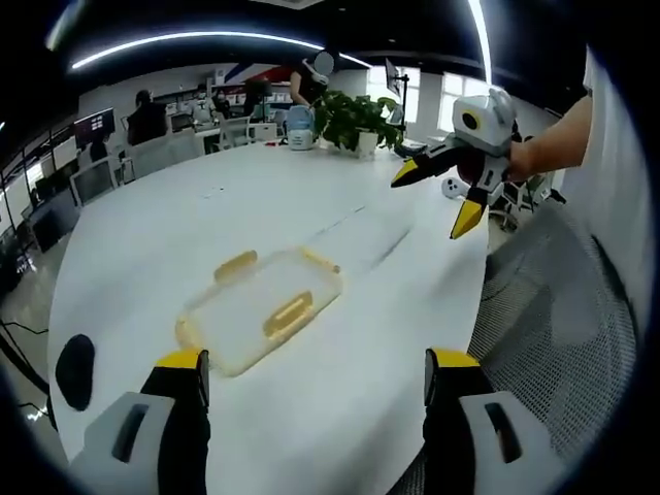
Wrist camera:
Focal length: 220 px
more distant of the point at <194, 183> / the point at <262, 417> = The point at <194, 183>
the point at <270, 404> camera depth = 0.144 m
direct distance the point at <194, 183>–the point at <270, 404> = 0.656 m
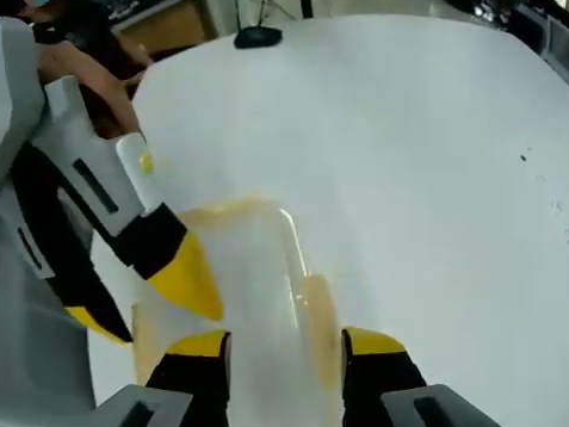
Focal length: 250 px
more distant of the point at <181, 32> / the point at <455, 301> = The point at <181, 32>
the point at <465, 278> camera depth = 0.182 m
direct distance the point at <251, 408>–the point at <264, 181> = 0.217 m
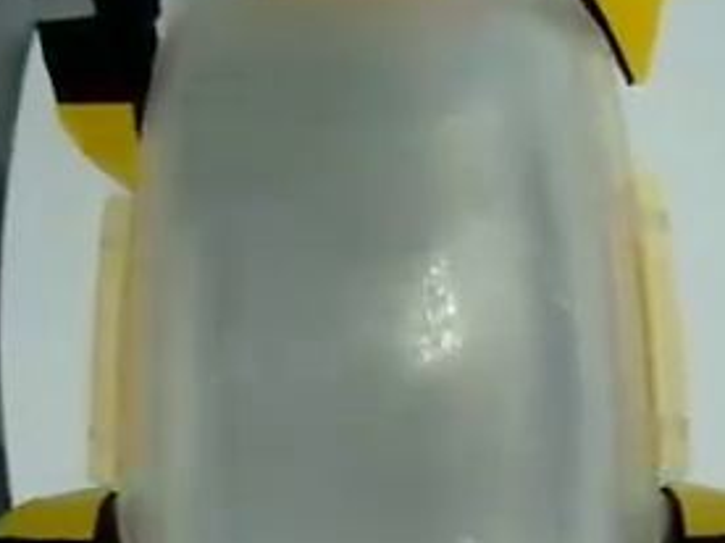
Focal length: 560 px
more distant of the point at <59, 318> / the point at <135, 100> = The point at <59, 318>
the point at <87, 323> camera depth = 0.185 m
direct distance the point at <135, 100>–the point at <156, 98> = 0.008 m
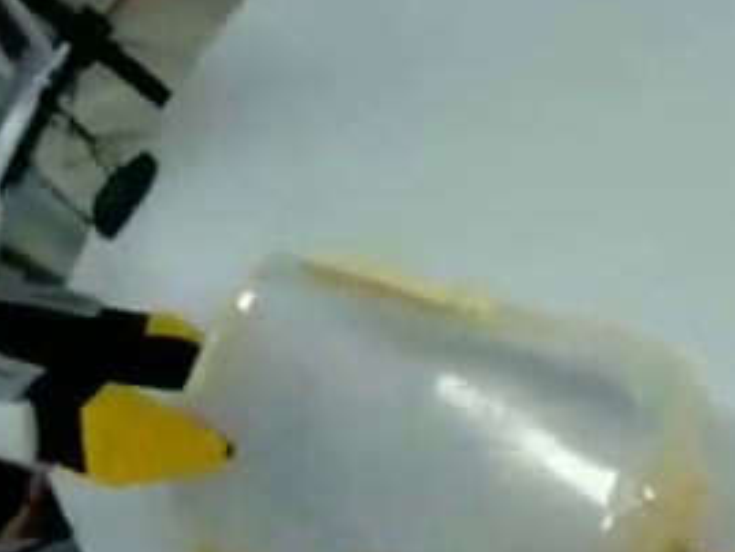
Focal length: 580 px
more distant of the point at <681, 230> / the point at <542, 288> = The point at <542, 288>
the point at <181, 25> camera depth = 3.791 m
direct distance the point at <728, 4>–the point at <542, 288> = 0.179 m
